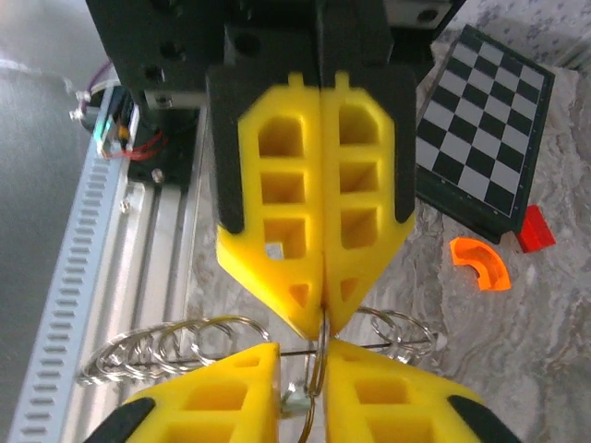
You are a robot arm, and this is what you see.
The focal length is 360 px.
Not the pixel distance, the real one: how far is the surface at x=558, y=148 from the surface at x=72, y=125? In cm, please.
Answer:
73.9cm
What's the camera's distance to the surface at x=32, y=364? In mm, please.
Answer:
327mm
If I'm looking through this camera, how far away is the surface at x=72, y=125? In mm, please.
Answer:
429mm
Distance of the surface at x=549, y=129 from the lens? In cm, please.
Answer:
62.6cm
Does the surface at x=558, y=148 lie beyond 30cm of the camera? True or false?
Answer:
true
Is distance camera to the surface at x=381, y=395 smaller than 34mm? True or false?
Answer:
false
